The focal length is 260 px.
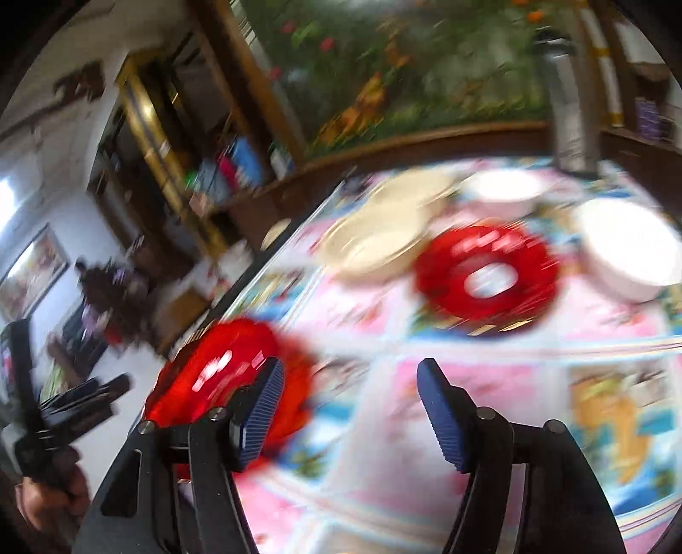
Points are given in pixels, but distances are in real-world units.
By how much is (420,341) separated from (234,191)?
194.1 cm

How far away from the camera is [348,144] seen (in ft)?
4.259

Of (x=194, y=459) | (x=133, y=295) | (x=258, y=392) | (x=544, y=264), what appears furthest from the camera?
(x=133, y=295)

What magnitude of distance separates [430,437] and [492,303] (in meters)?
0.145

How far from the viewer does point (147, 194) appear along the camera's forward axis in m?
2.782

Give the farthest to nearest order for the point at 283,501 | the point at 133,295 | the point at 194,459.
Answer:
the point at 133,295 > the point at 283,501 > the point at 194,459

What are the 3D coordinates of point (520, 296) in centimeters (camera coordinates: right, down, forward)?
(17.6, 0.3, 22.6)

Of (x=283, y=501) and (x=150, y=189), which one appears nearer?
(x=283, y=501)

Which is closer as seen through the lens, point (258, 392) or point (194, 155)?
point (258, 392)

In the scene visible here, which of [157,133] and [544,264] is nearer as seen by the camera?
[544,264]

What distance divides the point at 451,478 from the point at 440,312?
0.165m

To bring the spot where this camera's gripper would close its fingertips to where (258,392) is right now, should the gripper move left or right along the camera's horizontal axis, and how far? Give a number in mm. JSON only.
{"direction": "left", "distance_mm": 35}

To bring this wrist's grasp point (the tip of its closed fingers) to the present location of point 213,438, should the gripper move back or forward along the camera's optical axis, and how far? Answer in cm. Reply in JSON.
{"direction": "back", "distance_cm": 6.8}

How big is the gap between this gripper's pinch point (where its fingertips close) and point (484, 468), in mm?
87

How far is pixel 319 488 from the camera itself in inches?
6.77

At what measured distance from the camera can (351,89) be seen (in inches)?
42.10

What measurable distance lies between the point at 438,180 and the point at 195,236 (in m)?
2.382

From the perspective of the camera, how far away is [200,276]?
2982 millimetres

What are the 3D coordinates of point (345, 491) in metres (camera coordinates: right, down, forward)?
(-0.002, 0.156, 0.164)

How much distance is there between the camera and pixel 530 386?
0.558 feet

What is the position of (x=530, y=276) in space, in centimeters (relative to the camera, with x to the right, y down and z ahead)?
(19.5, -1.8, 23.2)

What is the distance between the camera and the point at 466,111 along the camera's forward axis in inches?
37.98

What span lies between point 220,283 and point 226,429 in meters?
2.608

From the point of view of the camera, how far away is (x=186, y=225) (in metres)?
2.100

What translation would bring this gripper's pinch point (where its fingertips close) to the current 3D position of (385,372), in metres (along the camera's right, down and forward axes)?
(0.035, 0.039, 0.113)

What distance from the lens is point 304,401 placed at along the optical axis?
0.811 feet

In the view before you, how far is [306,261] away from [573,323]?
416 millimetres
